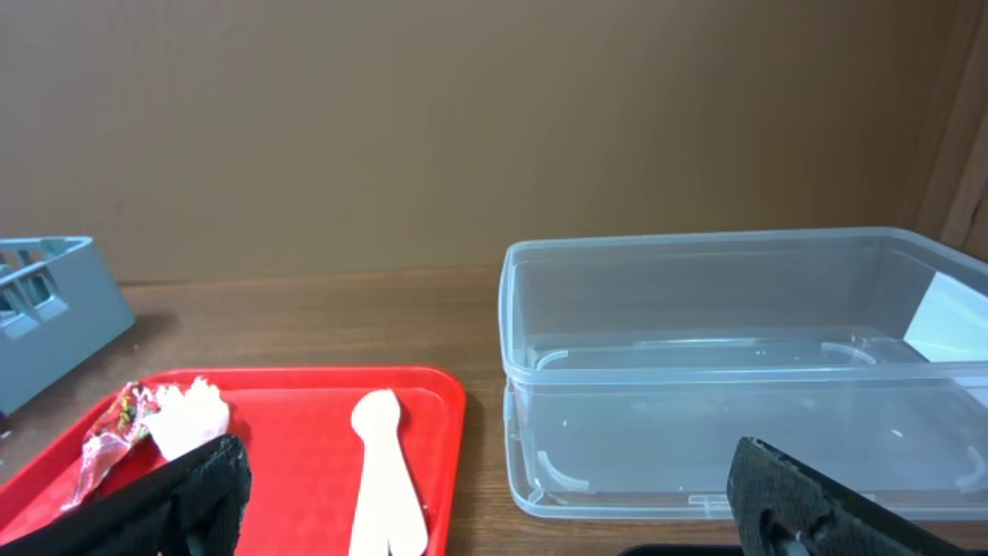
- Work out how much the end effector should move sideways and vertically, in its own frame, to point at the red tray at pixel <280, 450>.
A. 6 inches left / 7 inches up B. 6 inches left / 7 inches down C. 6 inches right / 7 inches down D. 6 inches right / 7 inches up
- B
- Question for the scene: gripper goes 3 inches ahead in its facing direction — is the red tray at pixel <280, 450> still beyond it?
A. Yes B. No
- A
